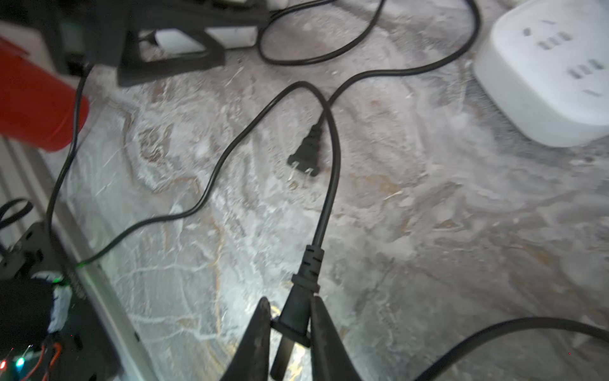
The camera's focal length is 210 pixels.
From this vantage point, how far off is the spot at (382, 220)?
Answer:
163 millimetres
For this image, determine the depth of the spot at (520, 306).
Answer:
130 millimetres
Could you tell me how far apart the spot at (298, 219) and the spot at (382, 220) really are?
Answer:
66 millimetres
Please compute the straight-line distance between the spot at (532, 235) and the spot at (520, 306).
Answer:
43 millimetres
What's the camera depth reading for the spot at (467, 344)?
Answer:
119 millimetres
